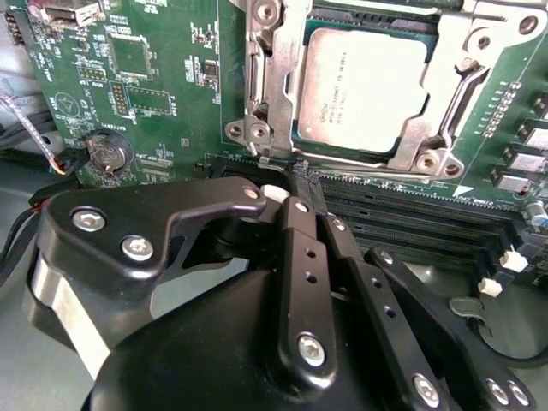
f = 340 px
**How much extra distance from the camera does the spot at pixel (50,86) have compared with the spot at pixel (483,134), in cm? A rough figure will do. Spell it out.**
Three centimetres.

**In this picture, how far from the camera is the coin battery located at (106,151), in cm? A rough figure will do. Spell it out.**
Seventeen centimetres.

**Can you tell how far the cpu cover located at (417,147) is from the camera, in cm? A rough figure will do. Spell it out.**
Thirteen centimetres.

